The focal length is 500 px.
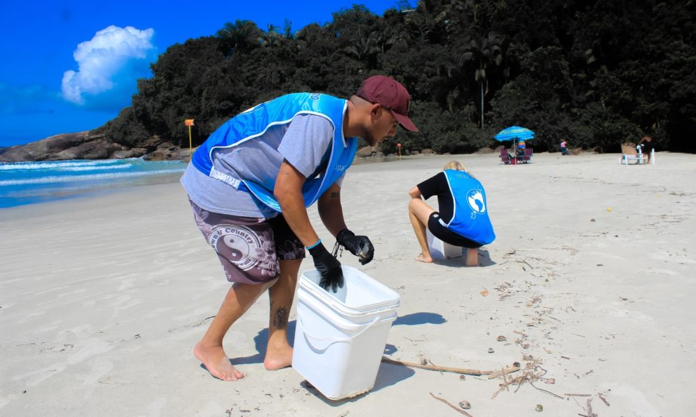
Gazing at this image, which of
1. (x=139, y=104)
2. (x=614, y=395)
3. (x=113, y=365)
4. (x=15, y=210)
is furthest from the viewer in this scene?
(x=139, y=104)

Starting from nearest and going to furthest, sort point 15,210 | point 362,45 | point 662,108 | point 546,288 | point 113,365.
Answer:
point 113,365
point 546,288
point 15,210
point 662,108
point 362,45

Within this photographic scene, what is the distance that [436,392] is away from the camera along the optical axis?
246 centimetres

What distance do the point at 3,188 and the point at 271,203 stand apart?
2479 centimetres

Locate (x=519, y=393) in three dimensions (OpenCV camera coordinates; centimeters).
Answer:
(82, 89, 240)

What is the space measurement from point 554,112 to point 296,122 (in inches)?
1350

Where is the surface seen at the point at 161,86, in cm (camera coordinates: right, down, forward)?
(-2314, -1518, 6219)

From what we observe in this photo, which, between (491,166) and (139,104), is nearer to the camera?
(491,166)

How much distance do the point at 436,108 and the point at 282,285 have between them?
43.1 meters

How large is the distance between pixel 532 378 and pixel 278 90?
178 feet

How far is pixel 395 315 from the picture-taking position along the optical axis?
2348 mm

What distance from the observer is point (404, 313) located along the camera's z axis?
3.58m

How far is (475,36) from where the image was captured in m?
38.6

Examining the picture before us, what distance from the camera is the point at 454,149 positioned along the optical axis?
3800 cm

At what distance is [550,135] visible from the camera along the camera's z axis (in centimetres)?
3228

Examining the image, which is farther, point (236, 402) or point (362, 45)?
point (362, 45)

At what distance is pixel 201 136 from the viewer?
58438mm

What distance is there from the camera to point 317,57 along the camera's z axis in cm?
5341

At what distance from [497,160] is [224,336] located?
25.7 m

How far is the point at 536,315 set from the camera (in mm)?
3354

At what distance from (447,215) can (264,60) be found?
186 ft

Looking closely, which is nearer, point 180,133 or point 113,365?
point 113,365

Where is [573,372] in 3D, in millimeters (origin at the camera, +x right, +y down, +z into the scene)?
(1154, 840, 2564)
